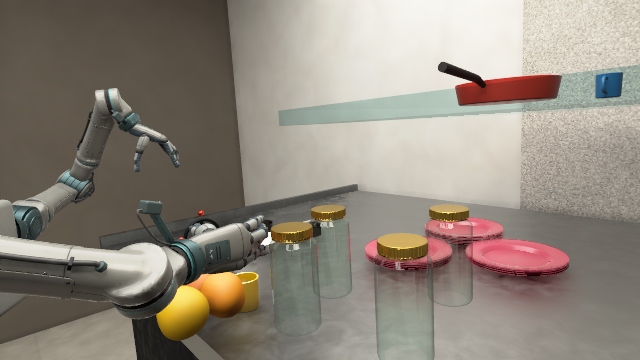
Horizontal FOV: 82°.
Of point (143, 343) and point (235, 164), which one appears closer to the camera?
point (143, 343)

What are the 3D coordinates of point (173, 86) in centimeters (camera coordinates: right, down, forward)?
(-125.4, -80.1, 318.4)

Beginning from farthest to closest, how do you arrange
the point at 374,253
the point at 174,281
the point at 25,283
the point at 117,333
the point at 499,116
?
the point at 117,333 > the point at 499,116 > the point at 374,253 > the point at 174,281 > the point at 25,283

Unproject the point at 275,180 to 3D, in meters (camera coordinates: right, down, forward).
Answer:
(-0.389, 0.004, 3.252)

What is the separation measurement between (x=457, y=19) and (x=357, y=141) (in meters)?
0.93

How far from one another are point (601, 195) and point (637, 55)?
1.724ft

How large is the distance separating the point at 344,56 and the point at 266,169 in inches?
51.66

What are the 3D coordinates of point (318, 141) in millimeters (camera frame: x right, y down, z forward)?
(-11, -285, 2753)

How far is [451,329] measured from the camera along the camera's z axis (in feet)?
2.48

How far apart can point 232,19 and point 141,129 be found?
2694 mm

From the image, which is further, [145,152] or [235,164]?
[235,164]

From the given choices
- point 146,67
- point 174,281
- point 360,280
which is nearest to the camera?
point 174,281

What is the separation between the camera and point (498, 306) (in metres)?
0.84

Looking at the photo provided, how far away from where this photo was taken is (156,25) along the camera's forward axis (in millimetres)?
3062

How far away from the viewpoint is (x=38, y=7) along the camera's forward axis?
2553 millimetres

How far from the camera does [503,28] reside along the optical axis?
1690mm

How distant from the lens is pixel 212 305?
2.359 ft

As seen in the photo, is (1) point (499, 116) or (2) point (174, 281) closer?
(2) point (174, 281)

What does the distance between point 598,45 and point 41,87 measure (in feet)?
10.58

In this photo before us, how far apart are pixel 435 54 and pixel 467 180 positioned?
0.68 metres

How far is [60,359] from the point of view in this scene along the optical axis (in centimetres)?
231.8

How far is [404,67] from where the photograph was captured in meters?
2.11

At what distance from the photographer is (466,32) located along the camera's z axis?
1819 millimetres
